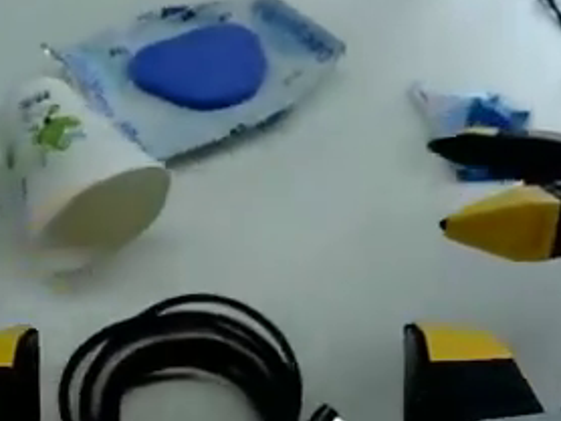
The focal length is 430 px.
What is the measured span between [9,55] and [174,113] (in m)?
0.129

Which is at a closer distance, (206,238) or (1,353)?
(1,353)

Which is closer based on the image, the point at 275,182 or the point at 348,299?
the point at 348,299

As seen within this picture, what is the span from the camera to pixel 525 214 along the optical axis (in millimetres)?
143

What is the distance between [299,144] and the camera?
298 millimetres

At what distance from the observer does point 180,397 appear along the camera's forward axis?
19.2 cm

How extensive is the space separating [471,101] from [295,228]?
0.689 feet

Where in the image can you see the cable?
(186, 393)

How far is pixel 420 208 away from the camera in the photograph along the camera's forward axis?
1.033 feet

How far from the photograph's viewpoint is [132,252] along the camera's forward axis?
0.217 metres

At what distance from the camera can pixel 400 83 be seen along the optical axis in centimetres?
38.5

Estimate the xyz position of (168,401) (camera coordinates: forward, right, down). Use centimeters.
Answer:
(18.9, -5.0, 9.5)

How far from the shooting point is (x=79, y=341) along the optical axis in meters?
0.184

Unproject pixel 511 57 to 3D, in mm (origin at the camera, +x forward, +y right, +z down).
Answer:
(554, 361, -213)

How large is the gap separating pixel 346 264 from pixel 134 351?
137 millimetres

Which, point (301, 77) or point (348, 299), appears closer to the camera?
point (348, 299)

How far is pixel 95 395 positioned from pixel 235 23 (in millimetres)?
292

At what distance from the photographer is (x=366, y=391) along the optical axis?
230mm
